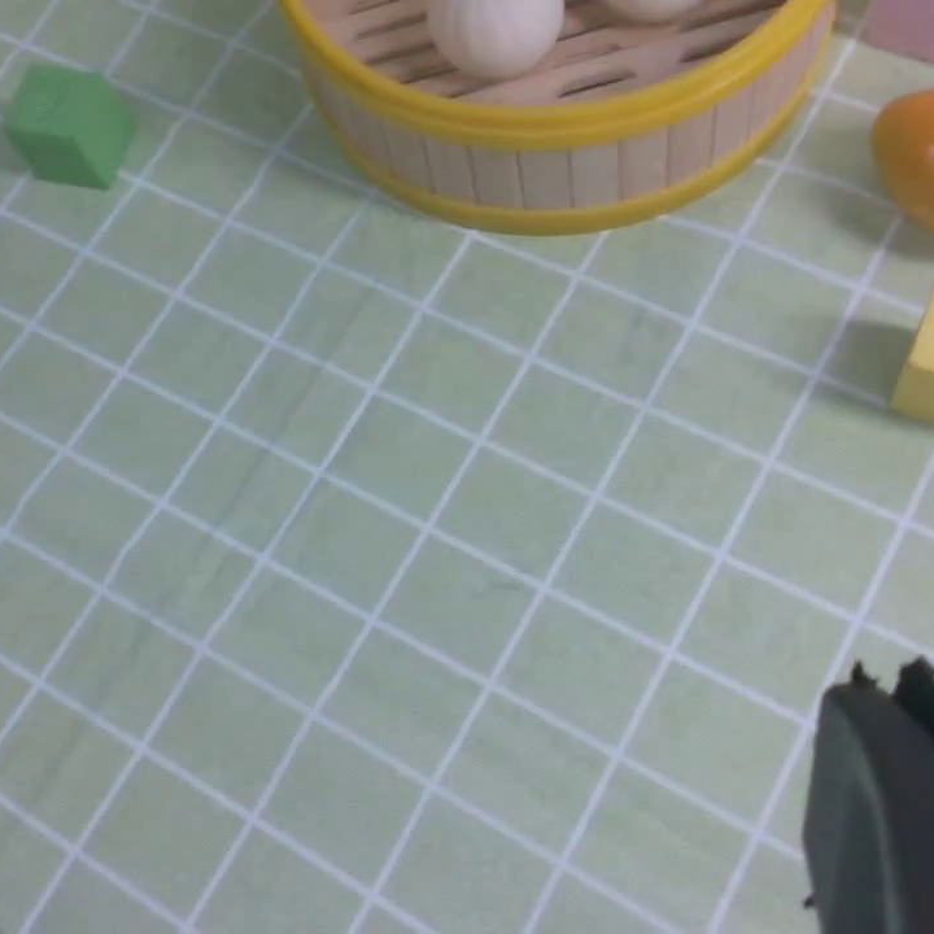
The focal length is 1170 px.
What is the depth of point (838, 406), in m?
0.427
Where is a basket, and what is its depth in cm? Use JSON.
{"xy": [575, 147], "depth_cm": 42.2}
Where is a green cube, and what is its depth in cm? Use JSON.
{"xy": [68, 114], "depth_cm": 48.9}
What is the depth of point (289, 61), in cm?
52.1
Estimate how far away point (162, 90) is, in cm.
52.9
